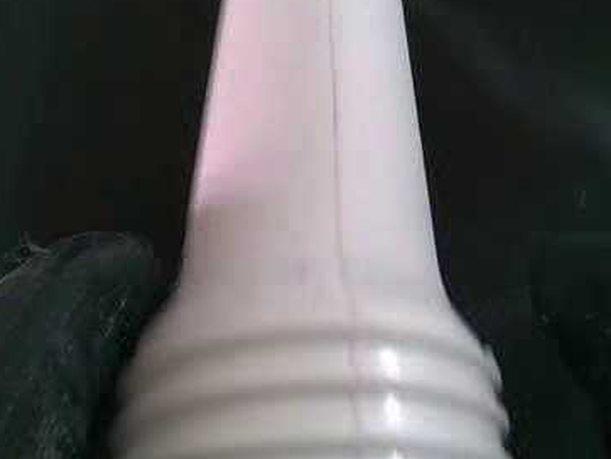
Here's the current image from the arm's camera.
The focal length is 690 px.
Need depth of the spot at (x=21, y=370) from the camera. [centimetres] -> 6.2 centimetres
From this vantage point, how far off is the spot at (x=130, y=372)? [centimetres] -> 7.8 centimetres
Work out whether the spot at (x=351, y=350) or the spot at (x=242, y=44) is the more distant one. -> the spot at (x=242, y=44)
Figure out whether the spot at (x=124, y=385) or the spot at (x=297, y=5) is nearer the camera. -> the spot at (x=124, y=385)
